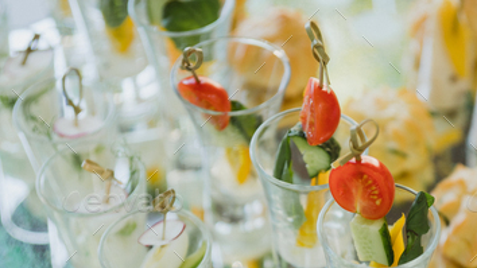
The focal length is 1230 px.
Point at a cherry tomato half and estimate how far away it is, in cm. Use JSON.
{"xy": [320, 112], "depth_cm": 48.4}
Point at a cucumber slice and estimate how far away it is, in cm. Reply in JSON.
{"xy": [372, 240], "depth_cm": 47.1}
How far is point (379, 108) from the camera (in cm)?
60.7
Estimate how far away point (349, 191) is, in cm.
46.5
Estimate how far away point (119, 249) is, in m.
0.529
